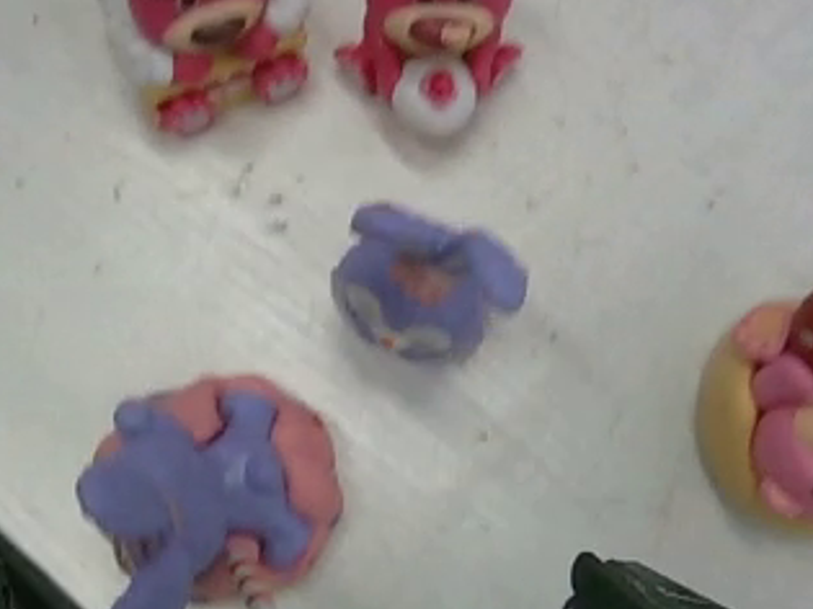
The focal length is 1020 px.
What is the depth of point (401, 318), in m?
0.236
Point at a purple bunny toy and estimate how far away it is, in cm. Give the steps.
Pixel: (419, 282)
Edge pixels: (340, 260), (492, 311)
Apparent size = √((492 - 340)² + (311 - 260)²) = 160 px
Real size ≈ 3.8 cm
Distance = focal length · real size / apparent size = 1020 · 3.8 / 160 = 24.2 cm
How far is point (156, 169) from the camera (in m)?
0.291
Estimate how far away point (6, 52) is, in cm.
29.8
